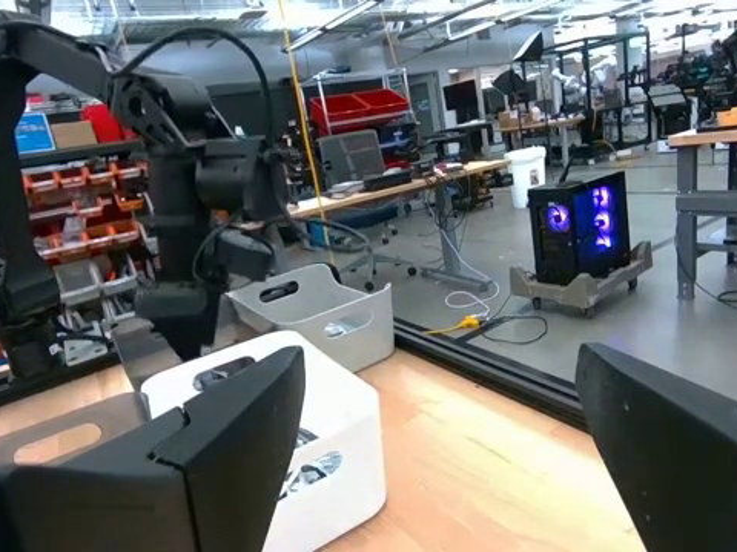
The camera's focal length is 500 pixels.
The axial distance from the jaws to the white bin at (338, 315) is 36.2 cm.
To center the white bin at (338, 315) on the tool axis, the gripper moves 6.3 cm left and 15.7 cm down.
